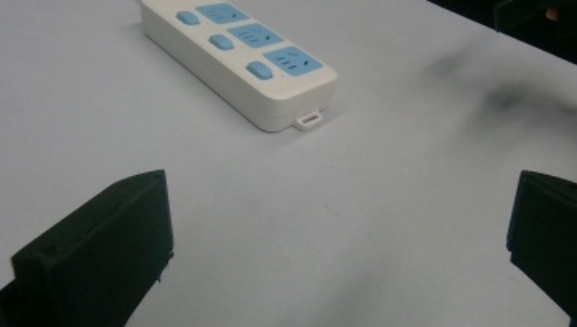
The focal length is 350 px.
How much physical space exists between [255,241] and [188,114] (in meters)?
0.106

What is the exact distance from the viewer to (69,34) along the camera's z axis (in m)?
0.278

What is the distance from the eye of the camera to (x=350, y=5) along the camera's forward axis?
0.449 metres

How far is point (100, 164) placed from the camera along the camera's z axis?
0.637 ft

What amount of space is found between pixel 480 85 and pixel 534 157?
0.110 meters

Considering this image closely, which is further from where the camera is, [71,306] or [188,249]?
[188,249]

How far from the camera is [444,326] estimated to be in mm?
163

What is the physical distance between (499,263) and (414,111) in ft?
0.476

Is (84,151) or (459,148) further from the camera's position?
(459,148)

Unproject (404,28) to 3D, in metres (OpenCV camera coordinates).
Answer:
(0.147, -0.172, 0.430)

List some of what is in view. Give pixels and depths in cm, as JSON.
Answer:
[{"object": "strip", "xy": [238, 53], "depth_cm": 24.8}]

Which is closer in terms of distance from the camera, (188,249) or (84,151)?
(188,249)

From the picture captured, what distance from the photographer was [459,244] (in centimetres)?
20.0

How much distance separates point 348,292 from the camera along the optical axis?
0.548 feet

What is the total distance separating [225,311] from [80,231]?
0.337 ft

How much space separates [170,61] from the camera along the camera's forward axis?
0.277 m

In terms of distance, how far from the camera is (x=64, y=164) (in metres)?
0.190

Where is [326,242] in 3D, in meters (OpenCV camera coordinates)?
(0.020, 0.042, 0.185)
